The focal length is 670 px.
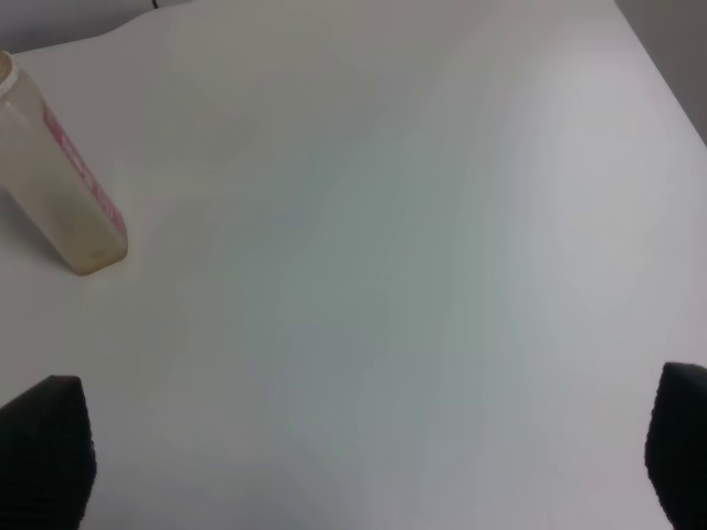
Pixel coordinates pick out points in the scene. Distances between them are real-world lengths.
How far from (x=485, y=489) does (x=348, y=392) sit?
8.6 centimetres

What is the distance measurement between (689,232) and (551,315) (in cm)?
10.6

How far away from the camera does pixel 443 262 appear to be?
16.26 inches

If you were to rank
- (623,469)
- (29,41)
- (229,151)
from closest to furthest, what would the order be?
(623,469), (229,151), (29,41)

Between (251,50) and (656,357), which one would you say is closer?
(656,357)

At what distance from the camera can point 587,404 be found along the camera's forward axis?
0.35m

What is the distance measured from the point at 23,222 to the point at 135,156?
9.0 cm

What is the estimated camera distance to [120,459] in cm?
35.3

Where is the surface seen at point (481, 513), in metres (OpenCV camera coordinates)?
(0.059, 0.117, 0.319)

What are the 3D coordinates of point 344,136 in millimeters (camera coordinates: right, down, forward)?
(-9, -95, 493)

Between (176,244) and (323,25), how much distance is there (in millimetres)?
255

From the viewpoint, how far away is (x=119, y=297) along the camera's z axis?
0.42 metres

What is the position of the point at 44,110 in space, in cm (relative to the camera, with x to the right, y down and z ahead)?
(-16.6, -8.2, 36.2)

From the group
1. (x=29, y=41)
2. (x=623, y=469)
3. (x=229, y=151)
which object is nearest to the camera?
(x=623, y=469)

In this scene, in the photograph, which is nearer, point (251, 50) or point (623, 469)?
point (623, 469)

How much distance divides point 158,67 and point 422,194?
26.8 centimetres

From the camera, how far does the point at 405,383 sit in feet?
1.20

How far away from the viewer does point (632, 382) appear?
13.88 inches

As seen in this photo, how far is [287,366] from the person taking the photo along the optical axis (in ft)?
1.24

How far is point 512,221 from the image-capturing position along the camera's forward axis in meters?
0.43

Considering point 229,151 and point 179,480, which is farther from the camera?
point 229,151

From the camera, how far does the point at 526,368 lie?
36.4cm

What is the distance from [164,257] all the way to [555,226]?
250 millimetres
